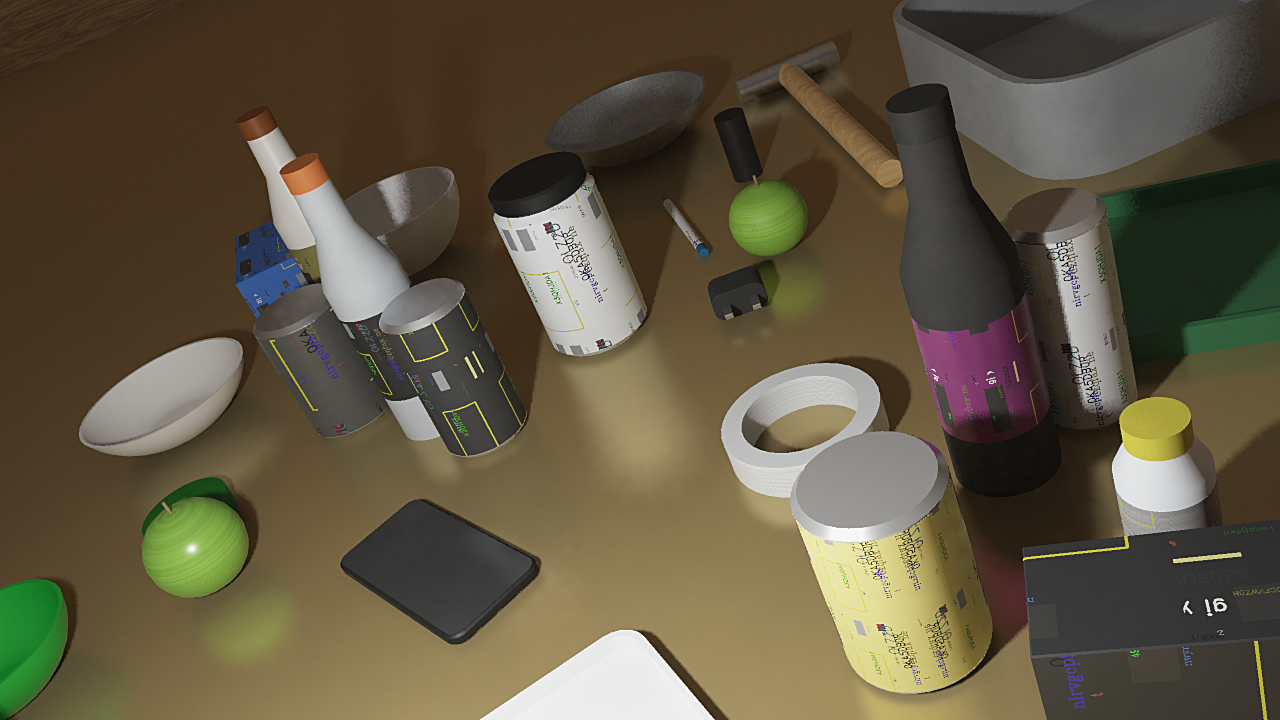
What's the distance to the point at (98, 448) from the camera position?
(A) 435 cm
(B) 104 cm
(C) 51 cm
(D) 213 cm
B

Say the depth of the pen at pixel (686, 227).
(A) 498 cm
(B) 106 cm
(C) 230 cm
B

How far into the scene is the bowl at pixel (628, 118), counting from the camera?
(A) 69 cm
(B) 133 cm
B

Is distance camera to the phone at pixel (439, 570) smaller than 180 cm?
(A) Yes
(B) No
A

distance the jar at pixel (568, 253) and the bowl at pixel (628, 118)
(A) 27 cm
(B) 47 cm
B

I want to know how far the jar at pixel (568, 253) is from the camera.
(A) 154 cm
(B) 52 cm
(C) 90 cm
C

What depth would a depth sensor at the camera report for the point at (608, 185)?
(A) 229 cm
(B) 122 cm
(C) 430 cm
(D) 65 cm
B

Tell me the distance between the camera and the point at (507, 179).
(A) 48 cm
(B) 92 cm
B

